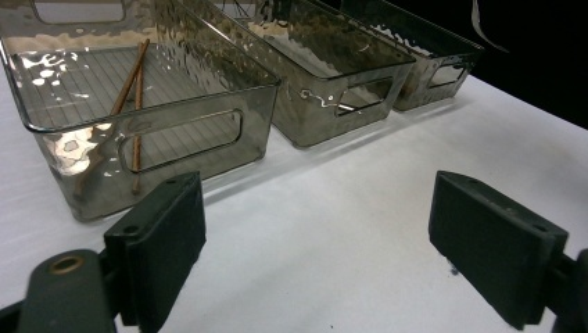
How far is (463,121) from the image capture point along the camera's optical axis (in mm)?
417

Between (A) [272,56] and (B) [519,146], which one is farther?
(B) [519,146]

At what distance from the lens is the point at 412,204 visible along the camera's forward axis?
0.271 meters

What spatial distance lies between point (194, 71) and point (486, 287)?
1.091 feet

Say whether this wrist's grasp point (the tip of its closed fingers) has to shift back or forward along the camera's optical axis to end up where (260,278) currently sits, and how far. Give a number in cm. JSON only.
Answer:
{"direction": "forward", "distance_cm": 7.7}

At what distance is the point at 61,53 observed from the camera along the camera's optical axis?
13.21 inches

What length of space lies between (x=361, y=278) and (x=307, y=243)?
44 millimetres

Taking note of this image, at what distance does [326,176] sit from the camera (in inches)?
10.82

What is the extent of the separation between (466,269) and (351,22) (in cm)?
37.1

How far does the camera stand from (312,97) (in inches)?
10.12

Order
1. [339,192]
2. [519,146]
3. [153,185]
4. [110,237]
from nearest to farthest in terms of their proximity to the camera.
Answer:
1. [110,237]
2. [153,185]
3. [339,192]
4. [519,146]

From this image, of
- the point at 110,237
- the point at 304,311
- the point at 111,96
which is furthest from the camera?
the point at 111,96

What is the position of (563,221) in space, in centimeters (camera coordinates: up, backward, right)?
(-5.4, -29.6, 26.7)

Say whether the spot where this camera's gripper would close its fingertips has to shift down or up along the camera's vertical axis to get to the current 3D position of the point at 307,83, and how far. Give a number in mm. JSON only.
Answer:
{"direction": "up", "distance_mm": 77}

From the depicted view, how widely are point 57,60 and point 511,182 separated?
0.513m

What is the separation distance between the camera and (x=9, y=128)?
0.240 metres

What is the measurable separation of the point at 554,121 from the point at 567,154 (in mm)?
109

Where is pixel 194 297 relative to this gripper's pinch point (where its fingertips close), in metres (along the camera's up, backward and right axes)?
(-0.068, -0.060, -0.067)

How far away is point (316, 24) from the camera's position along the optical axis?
439 mm

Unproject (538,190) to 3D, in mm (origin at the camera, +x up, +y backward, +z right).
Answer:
(-26, -329, 270)

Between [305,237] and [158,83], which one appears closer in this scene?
[305,237]

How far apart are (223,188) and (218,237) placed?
4.7 cm

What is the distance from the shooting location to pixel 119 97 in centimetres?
28.0

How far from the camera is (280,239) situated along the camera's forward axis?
0.216m

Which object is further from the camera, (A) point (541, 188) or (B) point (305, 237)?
(A) point (541, 188)

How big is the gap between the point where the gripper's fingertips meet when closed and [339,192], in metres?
0.154

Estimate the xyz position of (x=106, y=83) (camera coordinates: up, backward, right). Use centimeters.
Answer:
(8.6, -31.0, -19.5)
